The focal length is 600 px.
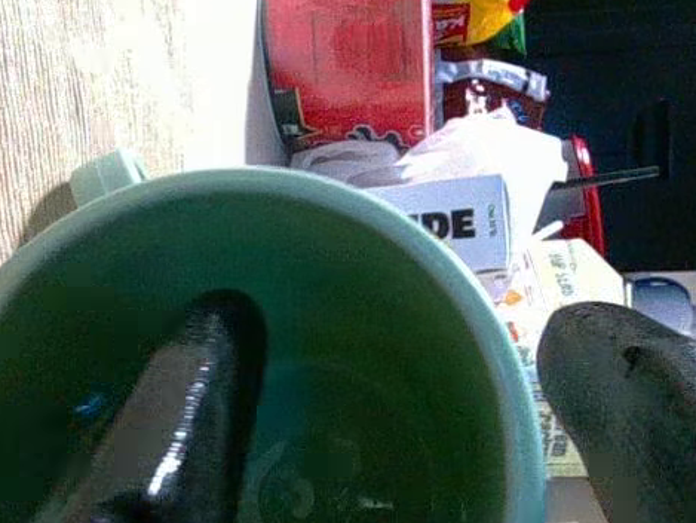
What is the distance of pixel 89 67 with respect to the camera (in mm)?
136

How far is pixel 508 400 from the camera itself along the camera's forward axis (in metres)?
0.077

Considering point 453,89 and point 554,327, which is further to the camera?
point 453,89

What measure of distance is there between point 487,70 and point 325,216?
1.180ft

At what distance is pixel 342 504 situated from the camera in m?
0.124

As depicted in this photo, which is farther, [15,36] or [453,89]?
[453,89]

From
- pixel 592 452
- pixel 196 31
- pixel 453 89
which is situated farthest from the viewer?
pixel 453 89

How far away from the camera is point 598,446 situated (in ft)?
0.281

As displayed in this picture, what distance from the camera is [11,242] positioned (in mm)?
106

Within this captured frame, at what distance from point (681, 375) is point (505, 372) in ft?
0.068

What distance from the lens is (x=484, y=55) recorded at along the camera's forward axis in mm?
441

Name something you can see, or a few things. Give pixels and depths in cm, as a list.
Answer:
- green mug [324,421]: 12.9 cm

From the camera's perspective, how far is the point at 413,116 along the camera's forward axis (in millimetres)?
303

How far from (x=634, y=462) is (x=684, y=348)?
1.6 cm

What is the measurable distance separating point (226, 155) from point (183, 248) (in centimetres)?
14.4

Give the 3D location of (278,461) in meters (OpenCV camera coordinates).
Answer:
(-0.015, 0.043, 0.128)

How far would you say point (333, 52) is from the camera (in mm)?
297

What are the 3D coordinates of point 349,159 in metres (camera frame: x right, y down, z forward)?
(0.001, -0.052, 0.309)
